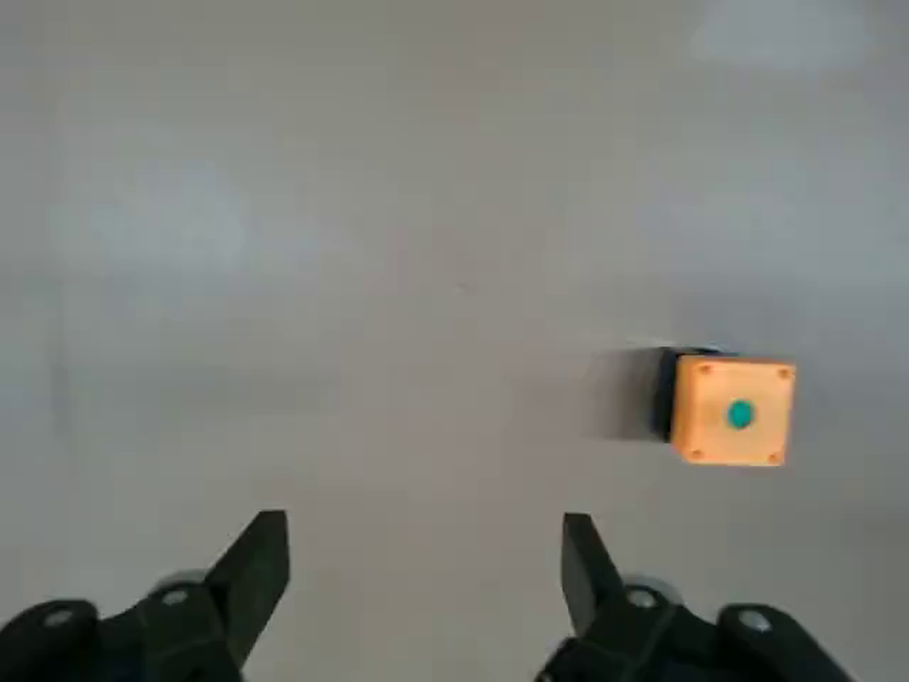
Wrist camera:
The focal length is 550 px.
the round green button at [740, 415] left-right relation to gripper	right
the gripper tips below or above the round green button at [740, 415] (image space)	below
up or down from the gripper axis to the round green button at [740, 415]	down
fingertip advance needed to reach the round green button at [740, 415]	25.7 centimetres
